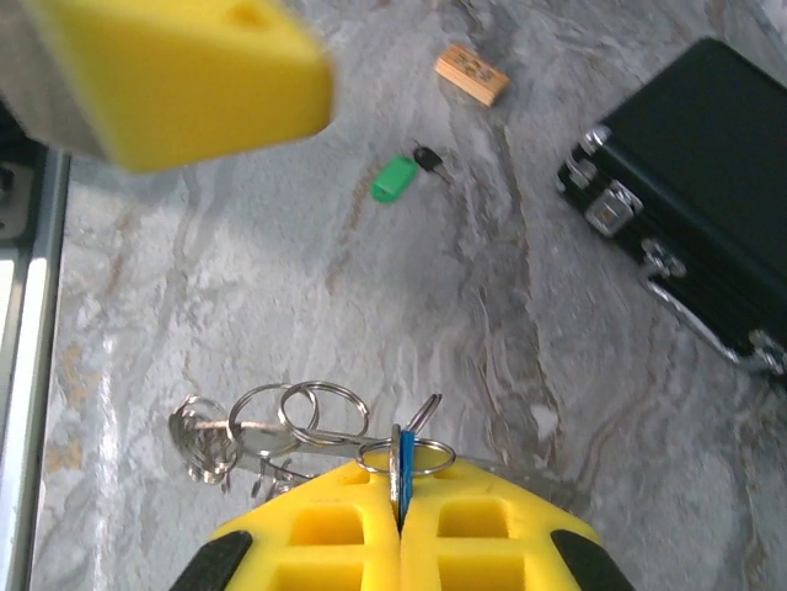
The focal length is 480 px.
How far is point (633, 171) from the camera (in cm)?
32.7
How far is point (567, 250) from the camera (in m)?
0.370
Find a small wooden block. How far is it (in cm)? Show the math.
Location: (460, 67)
Opposite edges: (441, 54), (499, 93)
Span in the image = sqrt((499 - 441)^2 + (93 - 54)^2) = 70 px
True span ≈ 6.3 cm
Depth = focal length * true span / span in the image = 480 * 6.3 / 70 = 43.2 cm
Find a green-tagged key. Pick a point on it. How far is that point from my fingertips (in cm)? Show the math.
Where the fingertips would meet: pixel (400, 478), depth ≈ 9.3 cm
Green-tagged key: pixel (395, 177), depth ≈ 36.8 cm
Forward = object depth - fingertip depth = 36.8 - 9.3 = 27.5 cm
Right of the fingertips ≈ -0.1 cm
Down from the fingertips ≈ -12.6 cm
Straight-line distance = sqrt(forward^2 + right^2 + down^2) = sqrt(27.5^2 + (-0.1)^2 + (-12.6)^2) = 30.2 cm
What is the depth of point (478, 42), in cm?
45.7
